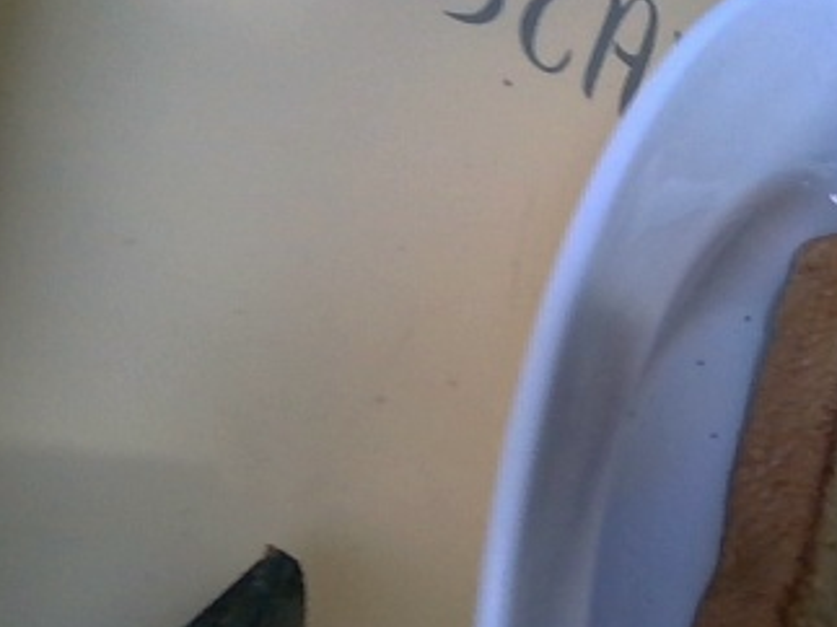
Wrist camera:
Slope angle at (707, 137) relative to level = 25 degrees
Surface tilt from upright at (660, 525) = 86 degrees
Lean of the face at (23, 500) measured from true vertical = 89 degrees
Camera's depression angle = 47 degrees
